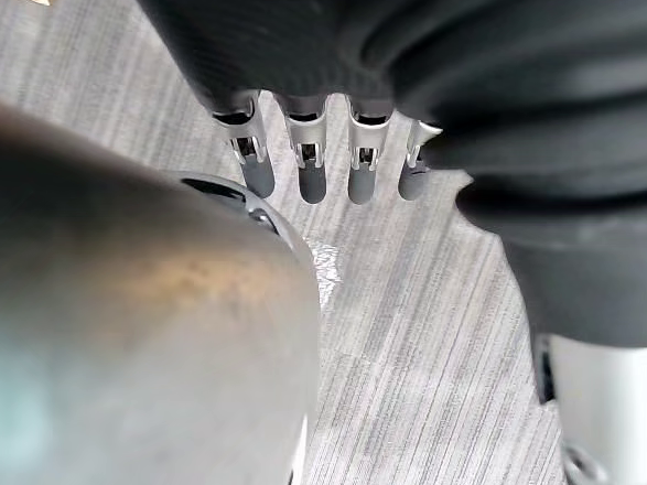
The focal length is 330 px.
Question: What's the length of the vector from point (220, 344) to point (495, 397)?
A: 5.7 in
B: 2.7 in
C: 12.4 in
D: 26.7 in
Answer: D

Question: depth of point (220, 344)
A: 3.5 in
B: 5.0 in
C: 2.4 in
Answer: A

Question: Please compute the straight-line distance between point (551, 36) and point (377, 428).
A: 56.6 in
B: 123.3 in
C: 26.0 in
D: 268.5 in
Answer: C

Question: Find the distance between point (629, 275) and the camera.
A: 6.1 in
B: 1.6 in
C: 3.9 in
D: 2.5 in
Answer: D

Question: Along the viewing direction, how far away is point (377, 428)?
A: 36.9 in
B: 23.2 in
C: 14.6 in
Answer: B

